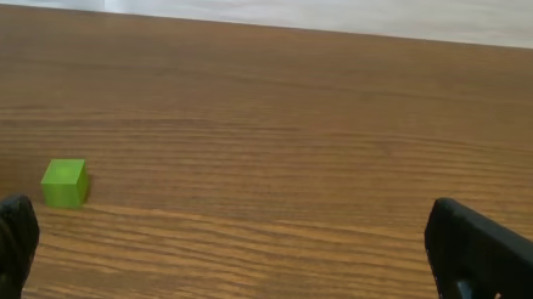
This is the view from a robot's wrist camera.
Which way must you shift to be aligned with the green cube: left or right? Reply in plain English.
To line up with the green cube, the gripper must shift left.

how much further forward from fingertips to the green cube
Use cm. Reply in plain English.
Measured along the approach axis, the fingertips are short of the green cube by 15.7 cm.

